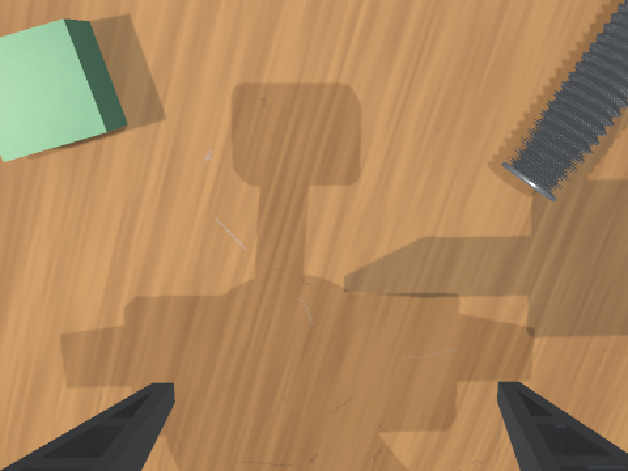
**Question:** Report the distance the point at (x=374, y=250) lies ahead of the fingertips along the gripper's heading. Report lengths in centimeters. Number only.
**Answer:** 7

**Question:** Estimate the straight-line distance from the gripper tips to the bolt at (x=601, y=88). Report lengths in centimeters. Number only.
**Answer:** 11

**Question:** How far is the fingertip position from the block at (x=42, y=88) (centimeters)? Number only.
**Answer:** 12

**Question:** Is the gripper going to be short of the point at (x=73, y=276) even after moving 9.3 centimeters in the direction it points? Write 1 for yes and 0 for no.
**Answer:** 0

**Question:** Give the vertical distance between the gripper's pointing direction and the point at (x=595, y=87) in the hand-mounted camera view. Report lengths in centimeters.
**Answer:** up: 7

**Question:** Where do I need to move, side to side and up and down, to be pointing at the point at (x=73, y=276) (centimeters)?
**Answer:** left: 9; up: 1

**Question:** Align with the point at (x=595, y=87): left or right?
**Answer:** right

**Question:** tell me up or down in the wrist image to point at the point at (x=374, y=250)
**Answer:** up

